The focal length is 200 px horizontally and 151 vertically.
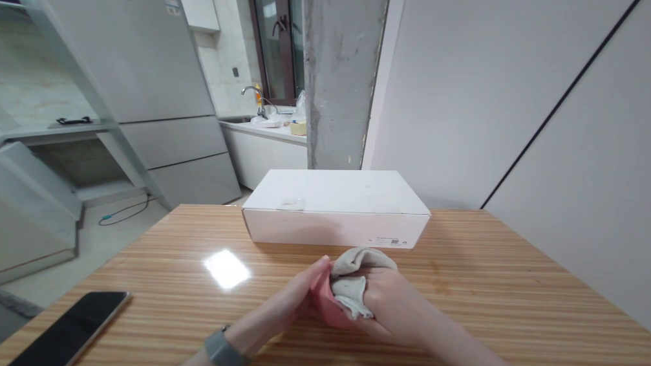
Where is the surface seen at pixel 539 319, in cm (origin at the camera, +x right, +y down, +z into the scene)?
(31.6, 26.9, 31.3)

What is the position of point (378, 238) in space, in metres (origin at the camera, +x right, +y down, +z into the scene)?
(0.106, 0.150, 0.411)

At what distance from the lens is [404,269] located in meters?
0.39

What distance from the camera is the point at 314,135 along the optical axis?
79.7cm

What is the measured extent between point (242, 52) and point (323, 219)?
2233 millimetres

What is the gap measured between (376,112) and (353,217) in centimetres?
48.9

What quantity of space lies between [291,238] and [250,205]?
0.419ft

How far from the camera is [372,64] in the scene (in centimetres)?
53.6

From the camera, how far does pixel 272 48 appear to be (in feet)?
5.55

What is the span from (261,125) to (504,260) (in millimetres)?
1306

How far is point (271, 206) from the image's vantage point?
0.38 metres

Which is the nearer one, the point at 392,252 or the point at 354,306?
the point at 354,306

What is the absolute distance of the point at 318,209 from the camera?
1.202 ft

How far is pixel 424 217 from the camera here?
0.38m

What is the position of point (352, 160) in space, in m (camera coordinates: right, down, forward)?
(0.093, -0.104, 0.737)

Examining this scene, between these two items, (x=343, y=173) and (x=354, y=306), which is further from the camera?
(x=343, y=173)

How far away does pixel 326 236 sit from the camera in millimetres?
406

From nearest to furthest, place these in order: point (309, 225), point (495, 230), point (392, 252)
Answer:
1. point (309, 225)
2. point (392, 252)
3. point (495, 230)

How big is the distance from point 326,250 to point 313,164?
1.806 ft

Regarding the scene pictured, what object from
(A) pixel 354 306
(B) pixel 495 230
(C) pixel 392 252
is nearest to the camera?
(A) pixel 354 306

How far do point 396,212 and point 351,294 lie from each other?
7.88 inches

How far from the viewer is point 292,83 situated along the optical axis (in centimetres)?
164.9

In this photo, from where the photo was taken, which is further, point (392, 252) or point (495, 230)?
point (495, 230)
